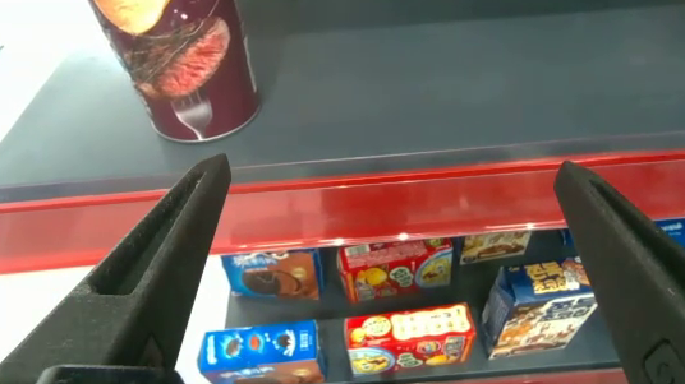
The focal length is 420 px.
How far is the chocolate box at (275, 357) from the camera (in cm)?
46.7
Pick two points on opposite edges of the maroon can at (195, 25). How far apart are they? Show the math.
Physical span ≈ 6.0 cm
Edge pixels: (123, 61), (235, 6)
Span in pixels = sqrt((235 - 123)^2 + (61 - 6)^2) = 125 px
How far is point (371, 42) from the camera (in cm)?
29.3
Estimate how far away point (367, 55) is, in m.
0.28
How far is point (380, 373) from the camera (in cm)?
52.5
